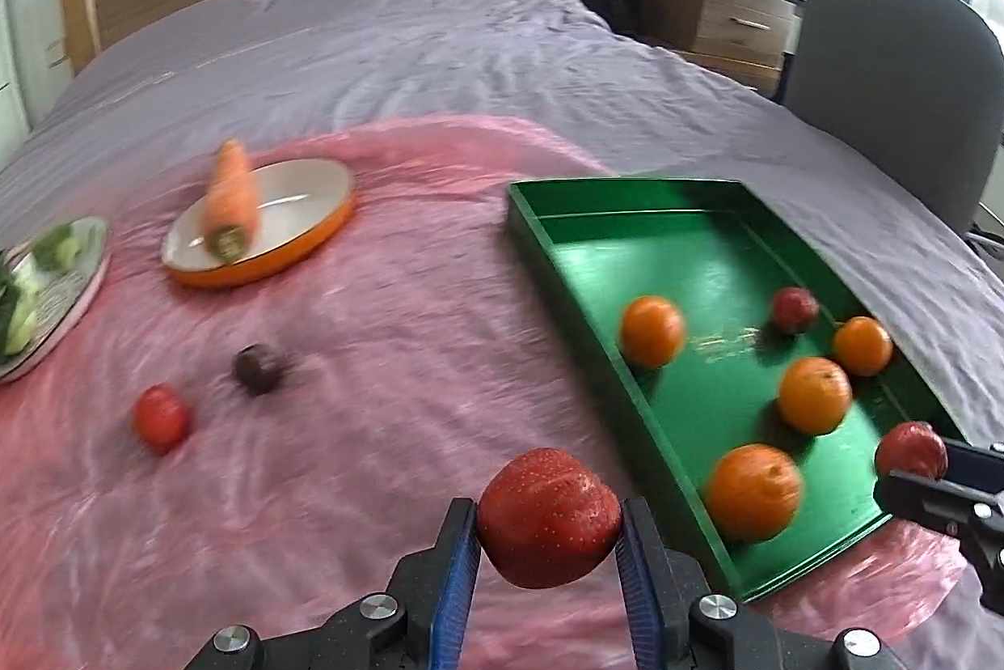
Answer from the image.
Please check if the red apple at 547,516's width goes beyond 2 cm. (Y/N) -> Y
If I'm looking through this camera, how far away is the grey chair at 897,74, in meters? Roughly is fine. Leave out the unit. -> 0.48
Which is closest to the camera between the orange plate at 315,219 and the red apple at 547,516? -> red apple
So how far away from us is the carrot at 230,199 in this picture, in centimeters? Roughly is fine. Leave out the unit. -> 29
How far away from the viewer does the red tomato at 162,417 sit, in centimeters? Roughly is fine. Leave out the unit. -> 20
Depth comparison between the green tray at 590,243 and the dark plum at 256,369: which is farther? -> green tray
